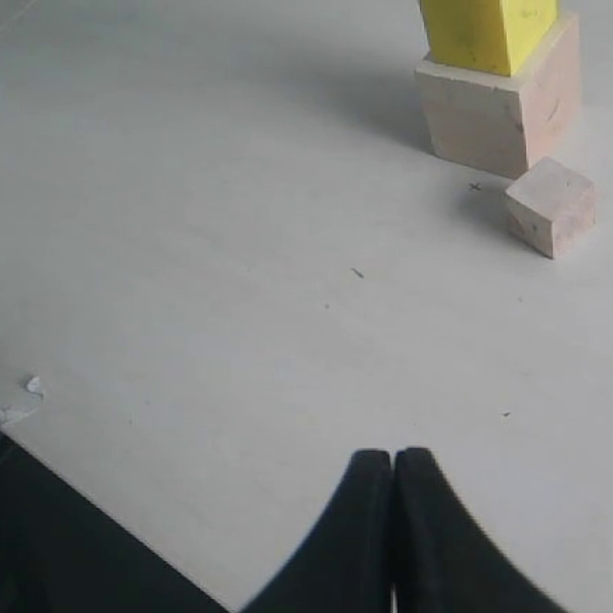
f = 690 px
> Find the true width of the small cube. [cm]
5.4 centimetres
